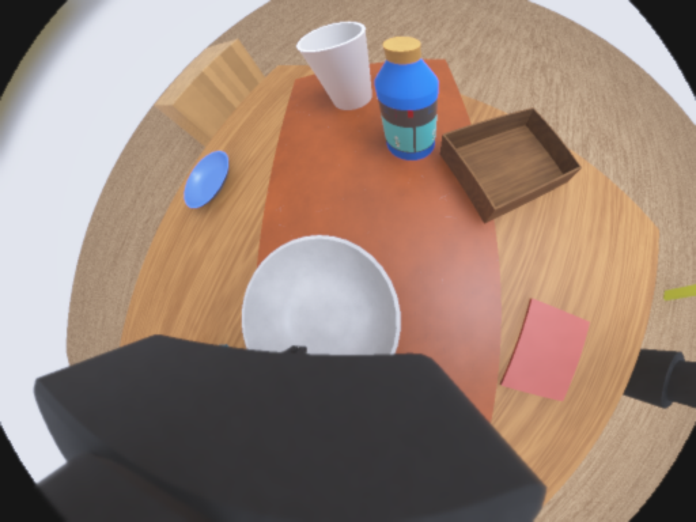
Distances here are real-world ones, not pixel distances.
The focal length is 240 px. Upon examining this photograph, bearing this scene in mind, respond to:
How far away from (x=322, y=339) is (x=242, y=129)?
1.190 ft

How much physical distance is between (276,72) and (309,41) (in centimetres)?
21.6

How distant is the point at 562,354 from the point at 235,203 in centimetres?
44.2

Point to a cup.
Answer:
(340, 63)

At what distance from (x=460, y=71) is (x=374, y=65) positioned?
1.300 m

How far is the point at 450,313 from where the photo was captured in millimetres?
208

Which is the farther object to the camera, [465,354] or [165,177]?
[165,177]

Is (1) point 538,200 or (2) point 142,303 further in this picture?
(2) point 142,303

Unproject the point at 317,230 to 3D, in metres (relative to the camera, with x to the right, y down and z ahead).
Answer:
(-0.034, -0.034, 0.260)

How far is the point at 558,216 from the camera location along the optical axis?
194 millimetres

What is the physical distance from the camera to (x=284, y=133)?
309 mm

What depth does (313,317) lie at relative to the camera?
0.236 metres

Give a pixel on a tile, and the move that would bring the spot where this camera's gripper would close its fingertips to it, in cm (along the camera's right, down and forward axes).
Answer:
(545, 351), offset (22.6, 3.9, 3.8)

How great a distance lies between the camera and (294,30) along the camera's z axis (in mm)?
1639

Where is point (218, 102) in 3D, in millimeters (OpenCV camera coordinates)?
(-684, -834, 931)

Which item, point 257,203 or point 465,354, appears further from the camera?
point 257,203

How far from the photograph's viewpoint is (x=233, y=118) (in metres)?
0.362

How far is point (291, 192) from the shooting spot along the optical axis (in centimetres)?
28.0

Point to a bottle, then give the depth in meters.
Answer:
(407,99), 0.162 meters

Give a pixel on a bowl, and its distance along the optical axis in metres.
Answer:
(321,301), 0.238 metres

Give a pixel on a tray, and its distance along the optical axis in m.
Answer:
[507, 161], 0.217 m

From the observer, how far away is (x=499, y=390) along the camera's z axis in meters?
0.179
